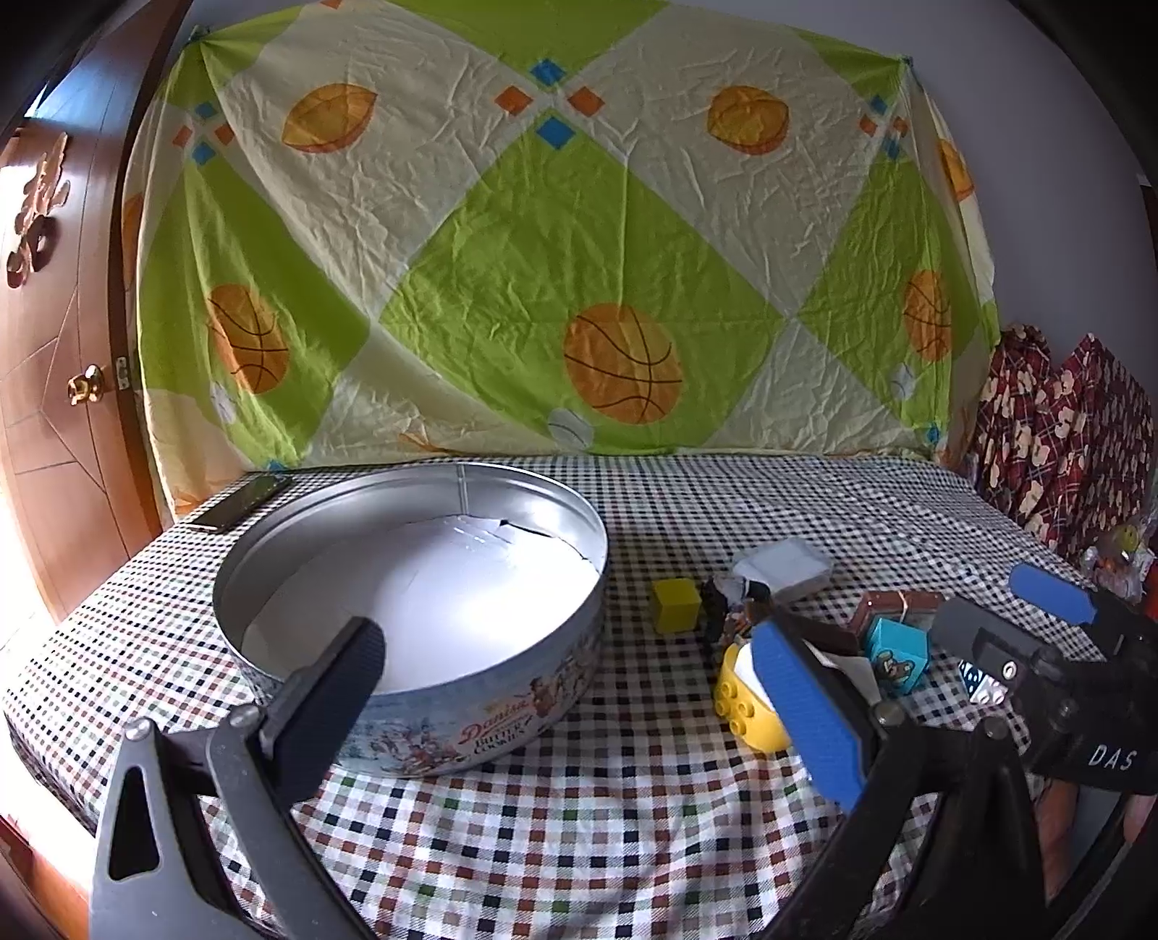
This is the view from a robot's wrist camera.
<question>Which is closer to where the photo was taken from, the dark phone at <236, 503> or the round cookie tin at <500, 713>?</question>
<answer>Should be the round cookie tin.</answer>
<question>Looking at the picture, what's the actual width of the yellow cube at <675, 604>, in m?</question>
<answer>The yellow cube at <675, 604>: about 0.034 m.</answer>
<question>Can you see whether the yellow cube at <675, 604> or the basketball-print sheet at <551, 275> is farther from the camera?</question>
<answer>The basketball-print sheet is the farther one.</answer>
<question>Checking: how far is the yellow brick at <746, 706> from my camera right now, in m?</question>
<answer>I'd say 0.188 m.</answer>
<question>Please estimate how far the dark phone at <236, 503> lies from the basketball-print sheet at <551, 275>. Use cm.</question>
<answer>roughly 48.8 cm</answer>
